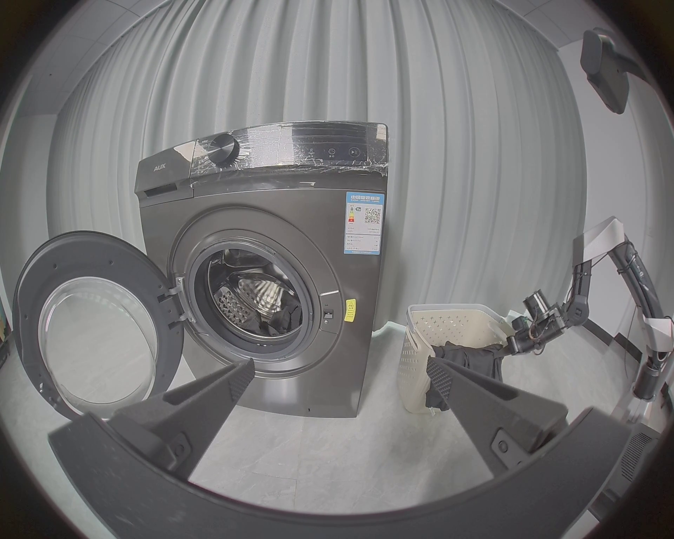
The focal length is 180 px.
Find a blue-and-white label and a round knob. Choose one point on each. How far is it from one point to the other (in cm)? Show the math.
Blue-and-white label: at (363, 219), depth: about 31.3 cm
Round knob: at (225, 152), depth: about 25.7 cm
Difference in the image plane: about 27.0 cm
Depth difference = 31.3 - 25.7 = 5.6 cm
Straight-line distance = sqrt(difference in the image plane^2 + depth difference^2) = sqrt(27.0^2 + 5.6^2) = 27.6 cm
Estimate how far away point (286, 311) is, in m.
0.702
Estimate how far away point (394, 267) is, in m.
0.927
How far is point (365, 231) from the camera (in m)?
0.320
